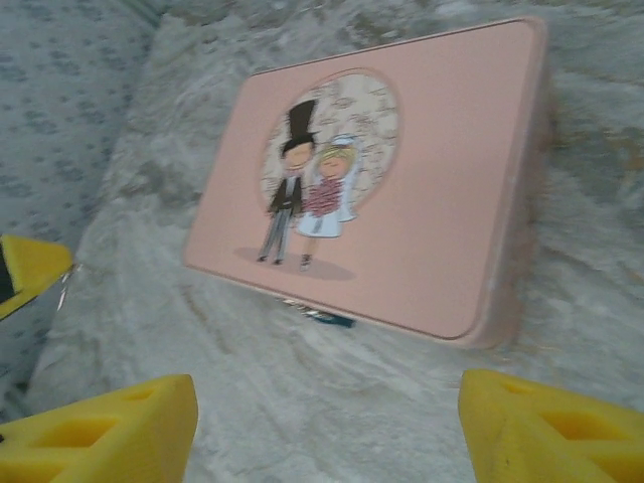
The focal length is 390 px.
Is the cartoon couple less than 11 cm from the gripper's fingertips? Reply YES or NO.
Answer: NO
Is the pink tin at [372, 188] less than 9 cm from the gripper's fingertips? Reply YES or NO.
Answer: NO
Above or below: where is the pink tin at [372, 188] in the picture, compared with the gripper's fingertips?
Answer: above
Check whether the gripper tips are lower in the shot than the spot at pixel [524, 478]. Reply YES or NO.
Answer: NO
